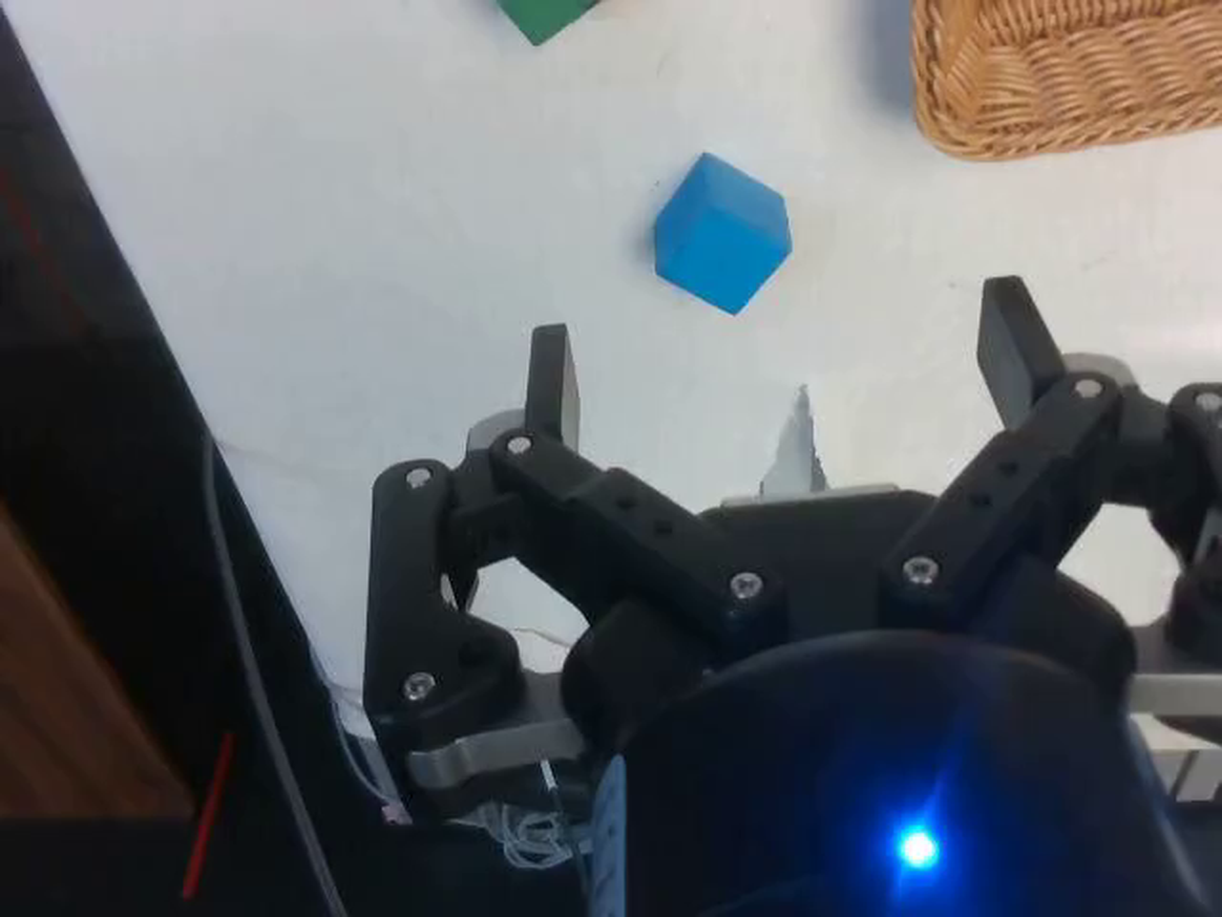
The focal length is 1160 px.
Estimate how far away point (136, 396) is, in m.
1.48
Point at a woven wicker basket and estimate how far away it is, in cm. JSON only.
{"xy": [1054, 81], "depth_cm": 52.0}
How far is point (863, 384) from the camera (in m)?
0.69
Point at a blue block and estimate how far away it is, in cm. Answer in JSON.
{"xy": [720, 230], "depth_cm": 55.4}
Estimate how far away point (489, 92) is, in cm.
56.6
